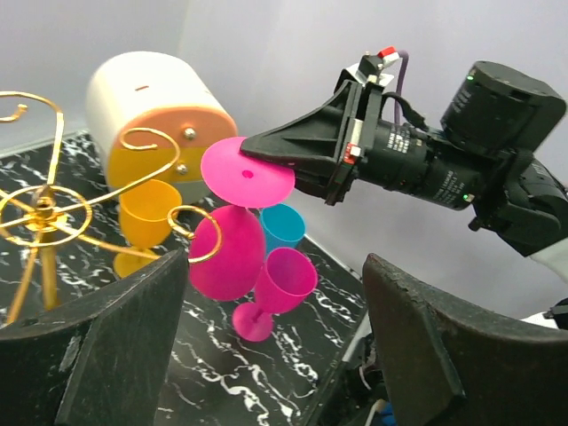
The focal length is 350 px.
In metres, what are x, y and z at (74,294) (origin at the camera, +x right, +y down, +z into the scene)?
(-0.308, 0.120, 0.524)

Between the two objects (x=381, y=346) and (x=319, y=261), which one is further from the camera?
(x=319, y=261)

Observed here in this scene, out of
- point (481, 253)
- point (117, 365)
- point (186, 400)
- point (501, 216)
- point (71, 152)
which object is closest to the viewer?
point (117, 365)

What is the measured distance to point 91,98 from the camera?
0.585 m

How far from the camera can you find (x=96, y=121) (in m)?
0.577

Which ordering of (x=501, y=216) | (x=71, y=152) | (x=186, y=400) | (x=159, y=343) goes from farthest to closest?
(x=71, y=152)
(x=186, y=400)
(x=501, y=216)
(x=159, y=343)

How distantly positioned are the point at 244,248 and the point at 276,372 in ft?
1.069

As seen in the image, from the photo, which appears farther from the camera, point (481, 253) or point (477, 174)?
point (481, 253)

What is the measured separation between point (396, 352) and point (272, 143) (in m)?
0.215

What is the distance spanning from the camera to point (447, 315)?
0.256ft

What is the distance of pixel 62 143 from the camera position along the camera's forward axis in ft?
2.351

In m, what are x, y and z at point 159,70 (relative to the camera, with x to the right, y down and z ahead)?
(-0.195, -0.239, 0.571)

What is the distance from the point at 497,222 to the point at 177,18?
2.615 ft

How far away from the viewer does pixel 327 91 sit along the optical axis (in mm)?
681

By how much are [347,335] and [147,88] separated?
1.847 ft

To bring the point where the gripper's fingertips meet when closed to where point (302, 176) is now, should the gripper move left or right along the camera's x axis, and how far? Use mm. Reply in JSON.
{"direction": "right", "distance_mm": 23}

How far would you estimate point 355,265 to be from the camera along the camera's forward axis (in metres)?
0.802

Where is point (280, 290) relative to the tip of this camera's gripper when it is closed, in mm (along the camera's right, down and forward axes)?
(5, 84, 326)

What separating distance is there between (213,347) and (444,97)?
21.83 inches

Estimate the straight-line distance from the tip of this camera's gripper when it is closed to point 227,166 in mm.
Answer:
145

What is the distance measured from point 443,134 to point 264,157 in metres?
0.152

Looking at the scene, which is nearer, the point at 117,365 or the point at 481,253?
the point at 117,365

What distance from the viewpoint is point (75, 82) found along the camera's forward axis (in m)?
0.699

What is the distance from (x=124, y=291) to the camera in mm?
97

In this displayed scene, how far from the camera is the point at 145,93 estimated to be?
1.728 feet

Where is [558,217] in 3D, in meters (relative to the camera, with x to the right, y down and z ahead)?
(0.230, 0.002, 0.281)

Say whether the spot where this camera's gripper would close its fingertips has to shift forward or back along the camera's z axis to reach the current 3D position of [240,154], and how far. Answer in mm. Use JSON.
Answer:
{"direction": "forward", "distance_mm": 139}
